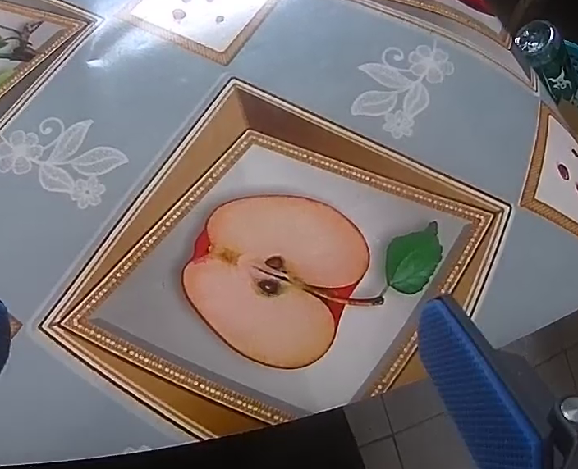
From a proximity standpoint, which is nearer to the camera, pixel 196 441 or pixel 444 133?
pixel 196 441

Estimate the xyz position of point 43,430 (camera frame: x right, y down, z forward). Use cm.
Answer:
(-8.1, 7.1, 15.2)

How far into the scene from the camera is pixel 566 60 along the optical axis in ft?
1.801

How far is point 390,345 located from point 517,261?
0.063 metres

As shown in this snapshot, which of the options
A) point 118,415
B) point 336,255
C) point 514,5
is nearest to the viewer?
point 118,415

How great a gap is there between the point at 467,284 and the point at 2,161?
196 mm

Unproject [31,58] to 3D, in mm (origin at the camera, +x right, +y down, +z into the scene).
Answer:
(-123, -83, 209)

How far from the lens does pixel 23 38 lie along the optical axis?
0.213 metres

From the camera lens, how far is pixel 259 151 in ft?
0.663

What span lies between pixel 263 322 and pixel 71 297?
70 mm

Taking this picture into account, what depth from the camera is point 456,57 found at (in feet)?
0.741

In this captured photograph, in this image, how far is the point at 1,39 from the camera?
213mm

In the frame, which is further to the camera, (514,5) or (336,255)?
(514,5)

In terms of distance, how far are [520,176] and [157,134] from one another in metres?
0.157

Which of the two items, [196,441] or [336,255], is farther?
[336,255]

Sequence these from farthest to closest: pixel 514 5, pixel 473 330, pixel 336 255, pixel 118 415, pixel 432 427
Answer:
pixel 514 5 > pixel 432 427 > pixel 336 255 > pixel 118 415 > pixel 473 330

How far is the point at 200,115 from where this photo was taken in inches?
8.10

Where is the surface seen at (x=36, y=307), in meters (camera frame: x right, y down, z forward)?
(-0.091, 0.029, 0.168)

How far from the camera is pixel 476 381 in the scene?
0.093 metres

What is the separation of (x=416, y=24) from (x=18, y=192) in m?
0.203

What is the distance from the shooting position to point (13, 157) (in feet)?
0.620

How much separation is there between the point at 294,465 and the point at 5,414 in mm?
119

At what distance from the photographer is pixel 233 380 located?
0.167 meters
